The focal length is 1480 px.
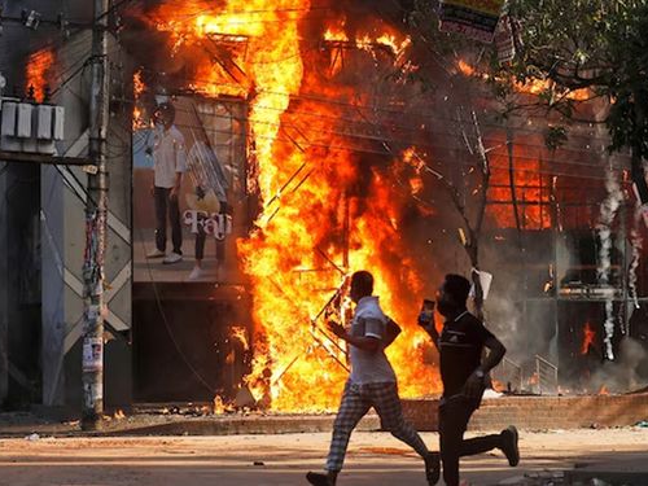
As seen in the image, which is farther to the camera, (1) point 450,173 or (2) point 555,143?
(1) point 450,173

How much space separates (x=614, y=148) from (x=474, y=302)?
17381 millimetres

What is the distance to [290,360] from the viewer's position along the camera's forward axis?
3164 cm

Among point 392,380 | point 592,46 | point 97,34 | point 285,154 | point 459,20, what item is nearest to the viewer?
point 392,380

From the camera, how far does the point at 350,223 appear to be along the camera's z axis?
3238 cm

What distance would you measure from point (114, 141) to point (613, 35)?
659 inches

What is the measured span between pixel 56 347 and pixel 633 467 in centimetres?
1867

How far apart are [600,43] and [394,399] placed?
8320 millimetres

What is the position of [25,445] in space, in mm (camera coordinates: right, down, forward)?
(-4407, 2983, 21848)

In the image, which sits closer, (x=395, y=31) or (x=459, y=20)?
(x=459, y=20)

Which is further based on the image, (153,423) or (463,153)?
(463,153)

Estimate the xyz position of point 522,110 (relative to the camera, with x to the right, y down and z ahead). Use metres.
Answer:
(4.35, -2.89, 32.39)

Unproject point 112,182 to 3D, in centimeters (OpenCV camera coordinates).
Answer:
(-420, -121, 2933)

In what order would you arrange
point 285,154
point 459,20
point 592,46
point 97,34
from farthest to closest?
point 285,154 > point 97,34 > point 592,46 > point 459,20

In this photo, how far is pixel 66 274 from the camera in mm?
29346

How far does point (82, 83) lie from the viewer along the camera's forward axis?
29035 mm

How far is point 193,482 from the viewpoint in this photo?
44.8 feet

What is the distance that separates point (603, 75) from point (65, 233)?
16.8 meters

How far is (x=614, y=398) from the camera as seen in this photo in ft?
87.6

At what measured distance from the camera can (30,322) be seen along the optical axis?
32140 millimetres

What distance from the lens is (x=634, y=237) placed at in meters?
33.9

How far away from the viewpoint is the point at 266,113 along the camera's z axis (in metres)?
31.1

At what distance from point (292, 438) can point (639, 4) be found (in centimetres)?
1126
